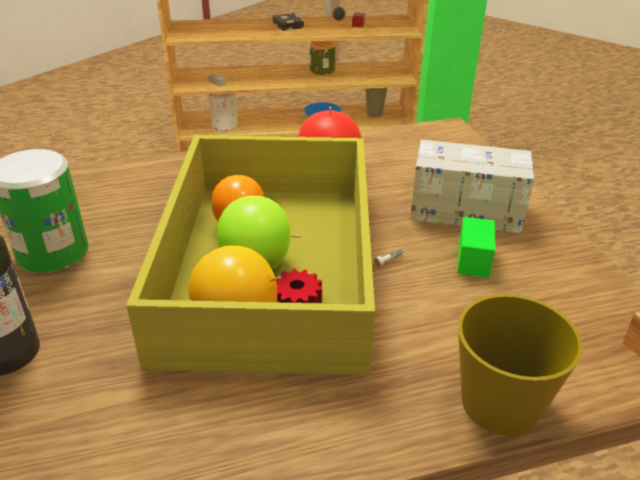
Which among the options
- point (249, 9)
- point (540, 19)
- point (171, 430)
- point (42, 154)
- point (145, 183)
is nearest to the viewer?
point (171, 430)

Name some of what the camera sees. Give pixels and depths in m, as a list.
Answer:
- block (476,247): 0.646 m
- gear (299,287): 0.630 m

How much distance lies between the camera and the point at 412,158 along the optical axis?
0.870 m

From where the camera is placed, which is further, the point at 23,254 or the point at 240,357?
the point at 23,254

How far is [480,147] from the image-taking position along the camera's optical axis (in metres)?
0.743

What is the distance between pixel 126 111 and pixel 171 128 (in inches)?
10.43

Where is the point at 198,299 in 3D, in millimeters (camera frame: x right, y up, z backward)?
(-104, -51, -546)

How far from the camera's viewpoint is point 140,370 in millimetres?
558

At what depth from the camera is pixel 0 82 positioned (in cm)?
285.3

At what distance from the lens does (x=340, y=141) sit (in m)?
0.749

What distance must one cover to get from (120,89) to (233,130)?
3.149 feet

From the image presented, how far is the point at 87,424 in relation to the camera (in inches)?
20.14

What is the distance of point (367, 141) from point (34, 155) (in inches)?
17.61

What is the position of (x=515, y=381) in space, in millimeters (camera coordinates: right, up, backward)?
(138, -100, -453)

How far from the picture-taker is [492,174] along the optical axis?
0.694 metres

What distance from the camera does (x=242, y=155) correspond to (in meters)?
0.763

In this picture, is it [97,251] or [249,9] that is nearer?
[97,251]

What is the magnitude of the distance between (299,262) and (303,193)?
0.452 feet
